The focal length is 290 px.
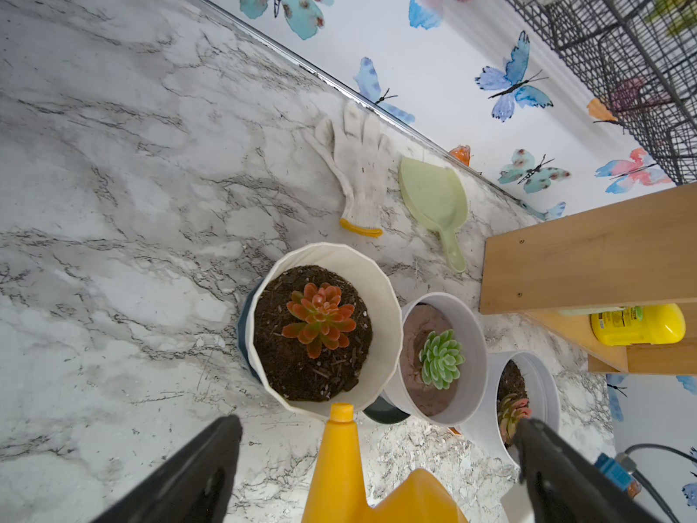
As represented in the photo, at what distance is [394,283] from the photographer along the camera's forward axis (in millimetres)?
443

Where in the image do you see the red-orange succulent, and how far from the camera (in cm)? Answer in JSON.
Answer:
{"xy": [319, 317], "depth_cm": 26.1}

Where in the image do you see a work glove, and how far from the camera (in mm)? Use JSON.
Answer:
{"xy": [359, 166], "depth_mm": 455}

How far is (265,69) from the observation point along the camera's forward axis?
43.7 cm

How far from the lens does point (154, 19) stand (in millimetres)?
385

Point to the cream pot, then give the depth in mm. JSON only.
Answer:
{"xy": [385, 317], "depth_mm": 299}

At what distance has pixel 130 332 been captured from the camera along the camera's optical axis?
0.971 feet

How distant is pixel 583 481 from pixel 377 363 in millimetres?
235

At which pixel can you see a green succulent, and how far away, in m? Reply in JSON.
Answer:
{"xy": [441, 358], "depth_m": 0.306}

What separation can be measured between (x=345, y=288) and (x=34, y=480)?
0.920 feet

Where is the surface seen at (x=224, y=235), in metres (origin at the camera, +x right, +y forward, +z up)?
(-0.140, 0.354, 0.028)

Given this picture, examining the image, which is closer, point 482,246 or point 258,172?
point 258,172

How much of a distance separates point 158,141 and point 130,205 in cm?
7.7

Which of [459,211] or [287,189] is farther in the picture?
[459,211]

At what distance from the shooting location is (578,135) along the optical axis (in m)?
0.514

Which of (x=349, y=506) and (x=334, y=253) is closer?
(x=349, y=506)

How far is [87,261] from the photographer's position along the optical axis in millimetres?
296

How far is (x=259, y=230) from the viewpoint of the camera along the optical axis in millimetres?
373

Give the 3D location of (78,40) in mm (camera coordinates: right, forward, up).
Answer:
(-281, 342, 217)

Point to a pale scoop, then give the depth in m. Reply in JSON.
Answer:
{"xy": [435, 195], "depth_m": 0.522}

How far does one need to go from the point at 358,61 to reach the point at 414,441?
21.42 inches

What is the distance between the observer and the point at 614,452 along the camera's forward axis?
591mm
